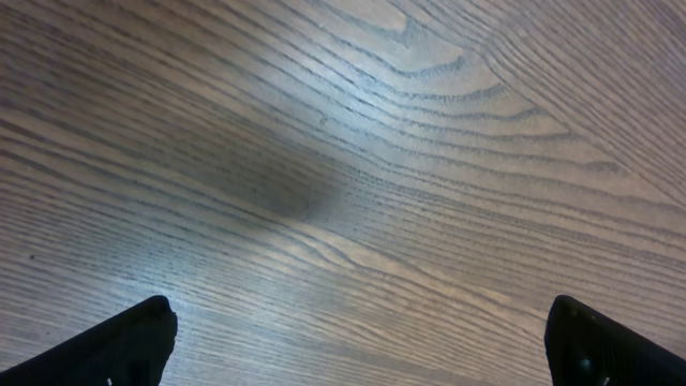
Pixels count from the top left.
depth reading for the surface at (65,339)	0.19 m.
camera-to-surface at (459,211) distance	0.22 m.
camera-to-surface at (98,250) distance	0.18 m.
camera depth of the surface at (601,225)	0.26 m.
